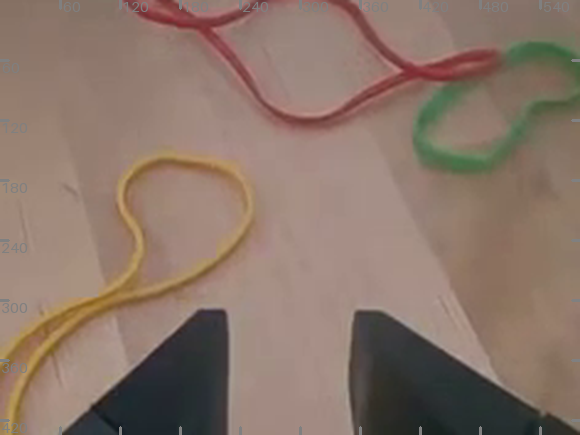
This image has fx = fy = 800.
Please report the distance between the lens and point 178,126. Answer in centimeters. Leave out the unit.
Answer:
24.7
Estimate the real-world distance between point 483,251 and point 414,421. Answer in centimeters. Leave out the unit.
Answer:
16.5
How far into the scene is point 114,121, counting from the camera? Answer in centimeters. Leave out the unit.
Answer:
24.3
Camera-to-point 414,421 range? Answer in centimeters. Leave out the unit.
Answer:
8.1
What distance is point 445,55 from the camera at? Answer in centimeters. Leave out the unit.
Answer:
28.4
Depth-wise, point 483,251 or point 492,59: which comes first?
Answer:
point 483,251
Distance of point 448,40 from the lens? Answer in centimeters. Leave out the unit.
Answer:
28.8
